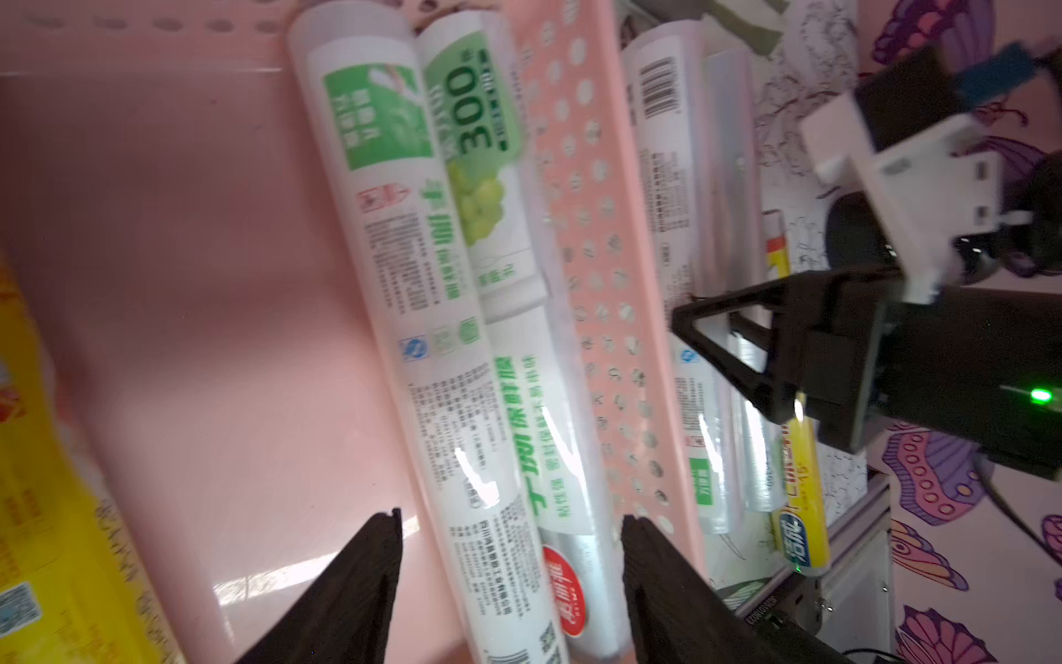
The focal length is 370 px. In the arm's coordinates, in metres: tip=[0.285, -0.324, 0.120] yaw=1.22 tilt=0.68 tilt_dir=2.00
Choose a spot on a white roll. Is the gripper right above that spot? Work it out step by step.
White roll: at (348, 40)
Where the gripper would land: (435, 456)
Gap right in the picture ≈ -0.031 m
Gap up in the picture ≈ 0.144 m
Picture right, in the arm's axes = (cos(yaw), sin(yaw)) = (cos(1.22), sin(1.22)) = (0.344, 0.939)
Picture up, in the arm's axes = (-sin(yaw), cos(yaw)) = (-0.939, 0.344)
Move = gap right * picture right + gap up * picture up = -0.031 * (0.344, 0.939) + 0.144 * (-0.939, 0.344) = (-0.146, 0.020) m
New position = tip + move = (0.285, -0.324) + (-0.146, 0.020) = (0.139, -0.304) m
Distance to move = sqrt((-0.146)^2 + 0.020^2) = 0.147 m
Lined up (within 0.02 m)? 0.147 >= 0.02, so no
